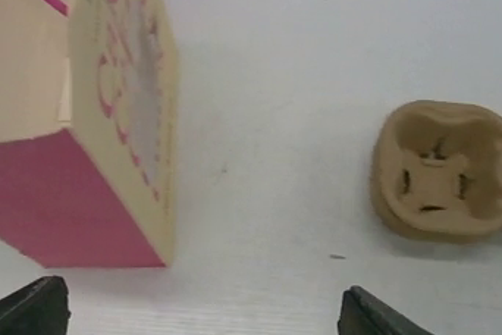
Q1. To slide the paper bag seen at (15, 90) away from the centre of the photo, which side of it should I push, left or right? Return JSON.
A1. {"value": "right"}

Q2. With the camera held level facing south, which way from centre lies the paper bag seen at (15, 90), west or east? Return JSON.
A2. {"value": "east"}

